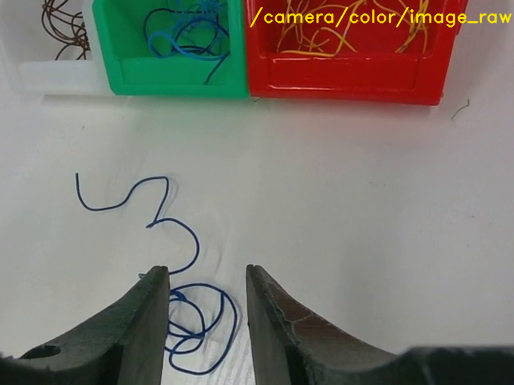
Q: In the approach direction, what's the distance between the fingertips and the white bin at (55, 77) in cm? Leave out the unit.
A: 24.8
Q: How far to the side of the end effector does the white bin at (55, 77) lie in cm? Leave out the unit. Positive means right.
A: -13.4
